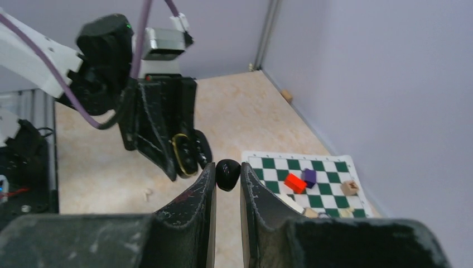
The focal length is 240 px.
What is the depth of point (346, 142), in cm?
71.6
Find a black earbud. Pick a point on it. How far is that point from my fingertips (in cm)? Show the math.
Where the fingertips would meet: at (230, 169), depth: about 14.9 cm
Black earbud: at (228, 167), depth: about 13.7 cm
Forward = object depth - fingertip depth = 13.7 - 14.9 = -1.2 cm
Right of the fingertips: about 0.0 cm
Down from the fingertips: about -0.3 cm
Total distance = sqrt(forward^2 + right^2 + down^2) = sqrt((-1.2)^2 + 0.0^2 + (-0.3)^2) = 1.2 cm
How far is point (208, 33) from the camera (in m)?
0.82
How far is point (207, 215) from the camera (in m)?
0.08
